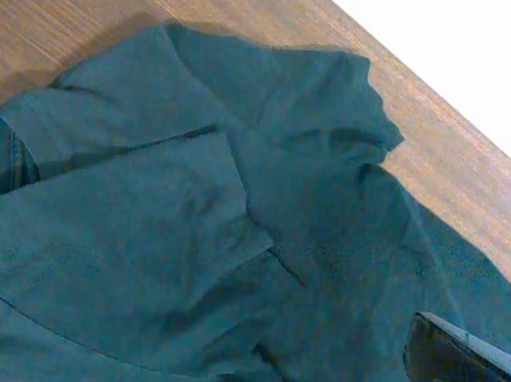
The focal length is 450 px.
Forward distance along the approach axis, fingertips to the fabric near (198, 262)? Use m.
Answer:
0.21 metres.
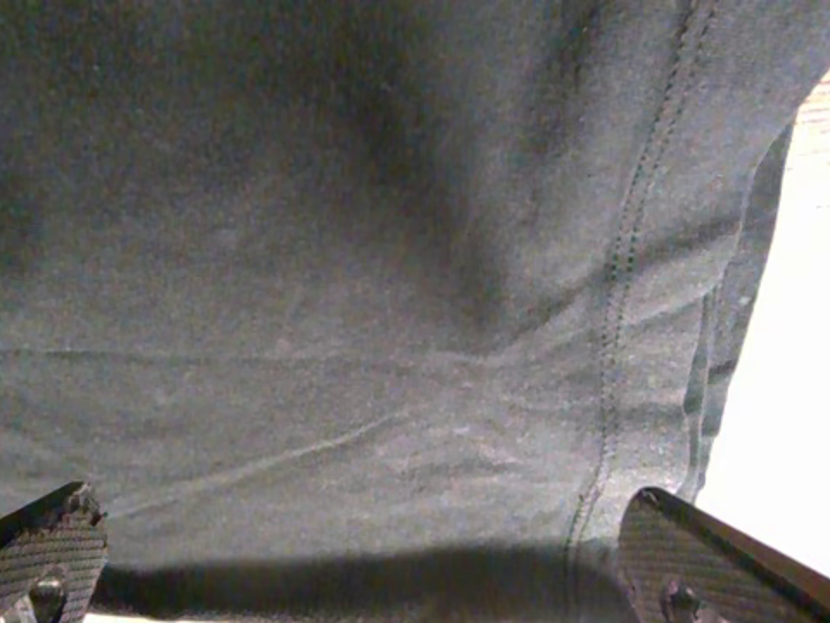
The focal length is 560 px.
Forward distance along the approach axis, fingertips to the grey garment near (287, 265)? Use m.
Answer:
0.04 metres.
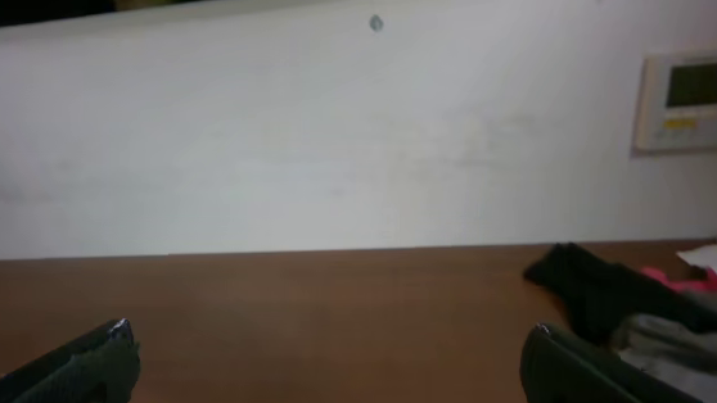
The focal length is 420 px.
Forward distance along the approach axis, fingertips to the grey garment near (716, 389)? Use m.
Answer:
0.14 metres.
